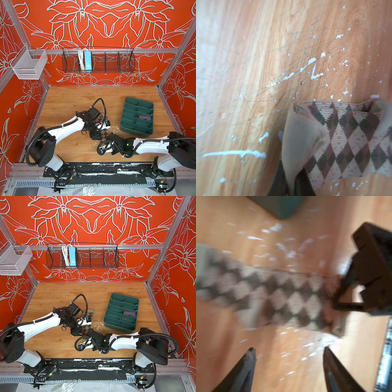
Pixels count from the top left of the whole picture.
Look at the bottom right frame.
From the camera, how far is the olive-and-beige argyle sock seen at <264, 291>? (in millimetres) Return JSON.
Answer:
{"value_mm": 193}
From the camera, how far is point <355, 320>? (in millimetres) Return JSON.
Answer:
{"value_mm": 199}
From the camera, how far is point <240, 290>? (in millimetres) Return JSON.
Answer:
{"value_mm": 191}
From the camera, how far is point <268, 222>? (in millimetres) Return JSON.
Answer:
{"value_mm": 198}
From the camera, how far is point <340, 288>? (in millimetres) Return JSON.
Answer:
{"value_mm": 158}
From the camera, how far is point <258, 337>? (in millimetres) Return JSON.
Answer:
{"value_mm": 190}
